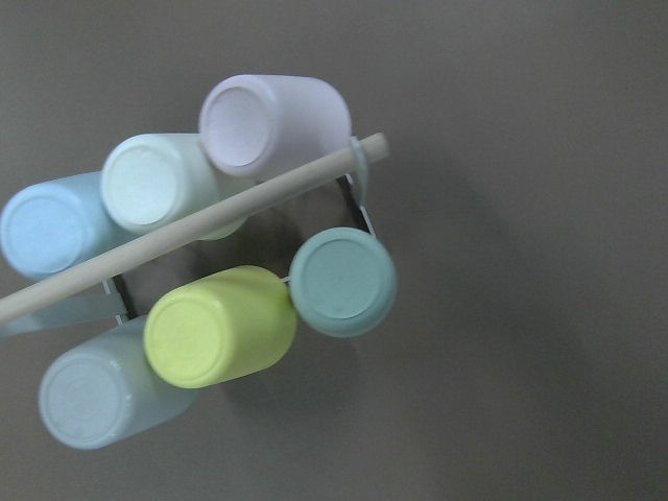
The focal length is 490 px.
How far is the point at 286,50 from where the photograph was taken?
43.0 centimetres

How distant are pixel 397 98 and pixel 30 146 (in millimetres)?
343

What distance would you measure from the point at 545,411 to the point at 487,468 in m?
0.070

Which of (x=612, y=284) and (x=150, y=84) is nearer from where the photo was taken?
(x=612, y=284)

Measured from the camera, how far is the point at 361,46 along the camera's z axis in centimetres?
42.3

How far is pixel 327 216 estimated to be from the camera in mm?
413

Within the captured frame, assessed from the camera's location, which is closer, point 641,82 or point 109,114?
point 641,82

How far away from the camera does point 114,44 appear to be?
0.446 m

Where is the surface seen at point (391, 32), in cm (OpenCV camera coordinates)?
(5.0, -19.1, 42.0)

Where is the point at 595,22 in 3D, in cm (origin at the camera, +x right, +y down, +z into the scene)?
(21.5, -19.0, 39.8)

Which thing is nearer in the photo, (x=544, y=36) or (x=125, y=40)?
(x=544, y=36)

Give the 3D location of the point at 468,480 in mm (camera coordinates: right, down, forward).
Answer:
(117, 200, 426)

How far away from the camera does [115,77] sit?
44.6 centimetres

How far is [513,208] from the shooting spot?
1.362ft

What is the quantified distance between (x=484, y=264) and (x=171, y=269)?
272 millimetres

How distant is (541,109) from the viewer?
41.0 centimetres

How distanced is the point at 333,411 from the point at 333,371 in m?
0.037

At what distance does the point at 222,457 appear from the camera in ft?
1.477

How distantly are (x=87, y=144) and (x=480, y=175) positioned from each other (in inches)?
14.08

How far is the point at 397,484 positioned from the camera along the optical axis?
1.414 feet

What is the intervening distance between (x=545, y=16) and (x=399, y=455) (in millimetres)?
397
